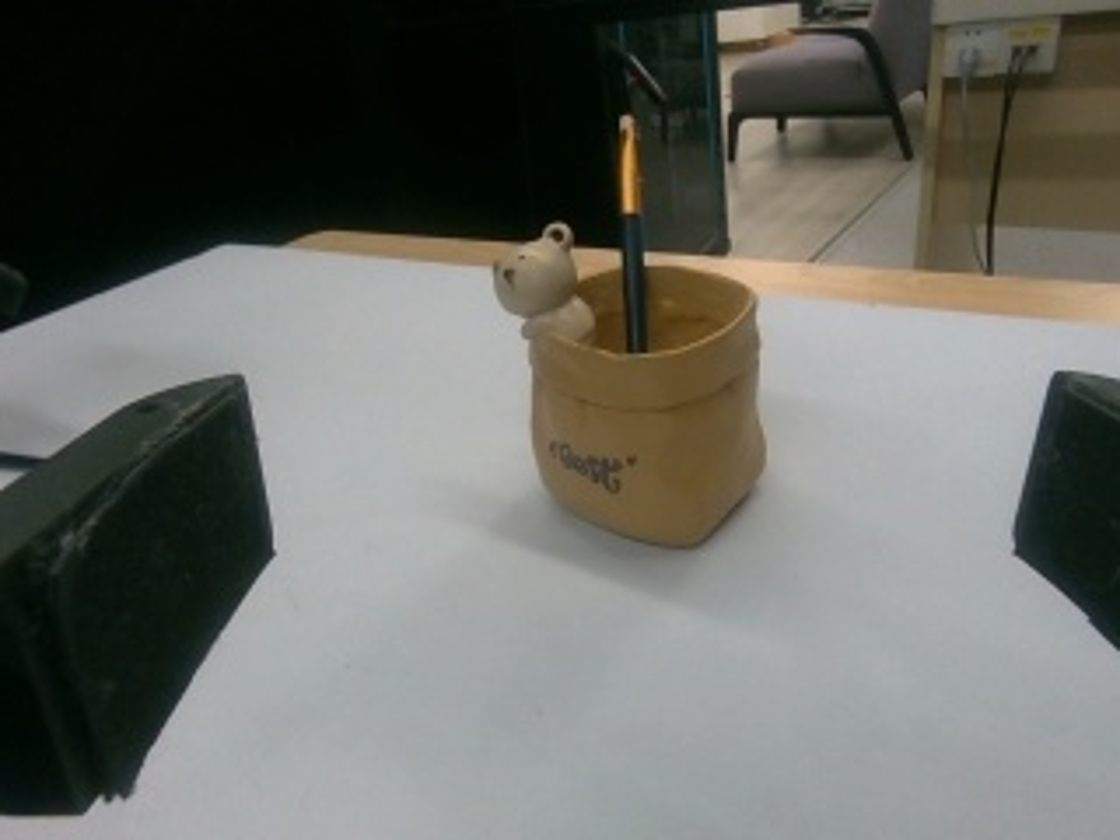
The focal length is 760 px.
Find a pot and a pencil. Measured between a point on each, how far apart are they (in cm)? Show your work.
Pot: pixel (649, 435), depth ≈ 24.0 cm
Pencil: pixel (631, 225), depth ≈ 27.7 cm
Offset across the image ≈ 7.6 cm
Depth offset = 27.7 − 24.0 = 3.7 cm
Straight-line distance = √(offset across the image² + depth offset²) = √(7.6² + 3.7²) = 8.5 cm
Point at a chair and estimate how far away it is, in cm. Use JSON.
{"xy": [827, 68], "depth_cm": 308.2}
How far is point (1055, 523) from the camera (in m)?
0.085
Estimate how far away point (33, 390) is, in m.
0.483
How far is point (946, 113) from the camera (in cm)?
137.9
